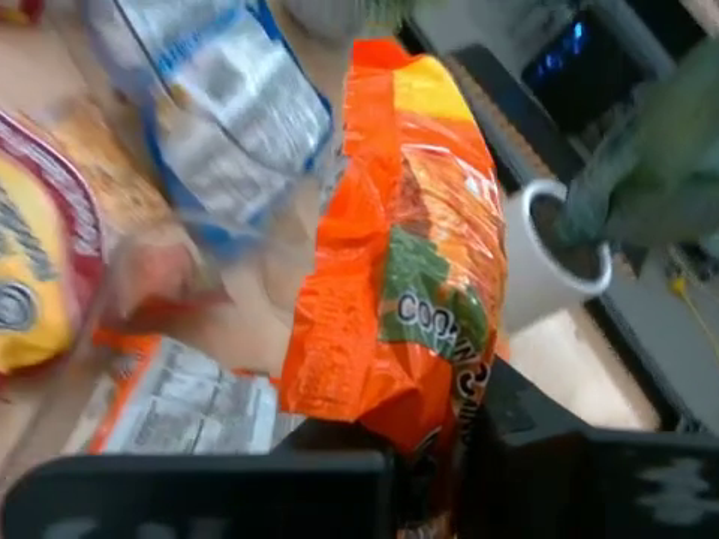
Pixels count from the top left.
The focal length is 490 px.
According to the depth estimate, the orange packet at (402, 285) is 6.8 cm from the camera.
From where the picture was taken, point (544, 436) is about 5.9 cm away.
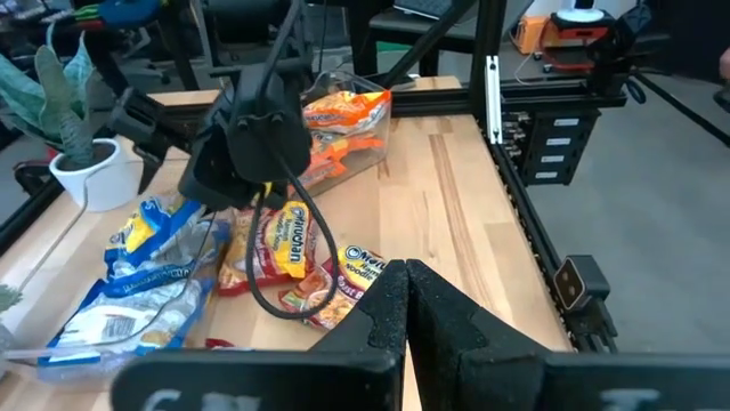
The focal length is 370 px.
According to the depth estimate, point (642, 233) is 156.6 cm from the camera.
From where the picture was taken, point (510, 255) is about 46.6 cm away.
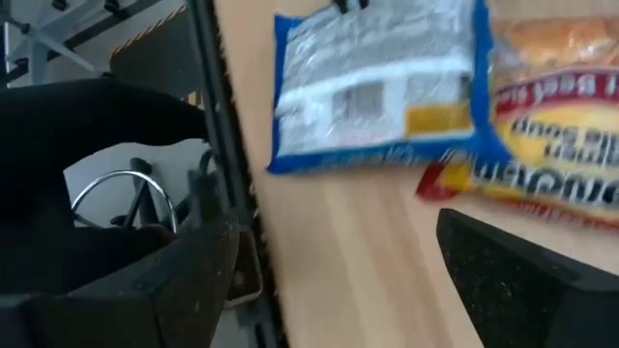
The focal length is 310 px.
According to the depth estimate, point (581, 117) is 14.0 cm from the camera.
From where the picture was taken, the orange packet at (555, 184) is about 14.0 cm away.
